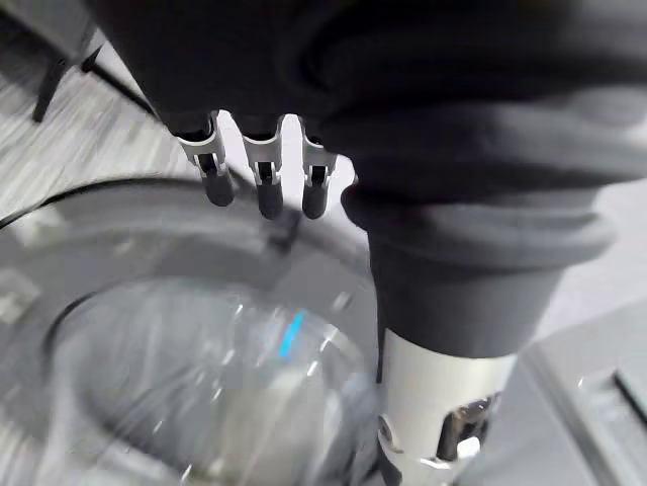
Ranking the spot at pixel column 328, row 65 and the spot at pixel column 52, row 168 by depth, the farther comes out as the spot at pixel column 52, row 168.
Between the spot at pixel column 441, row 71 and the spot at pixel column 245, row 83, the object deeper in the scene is the spot at pixel column 245, row 83.
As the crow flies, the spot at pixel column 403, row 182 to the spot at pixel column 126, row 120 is 1237 mm.
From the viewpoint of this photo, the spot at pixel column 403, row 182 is 62 mm away.
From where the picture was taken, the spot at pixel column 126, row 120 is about 1002 mm away.
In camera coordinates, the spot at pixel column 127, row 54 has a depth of 69 mm.
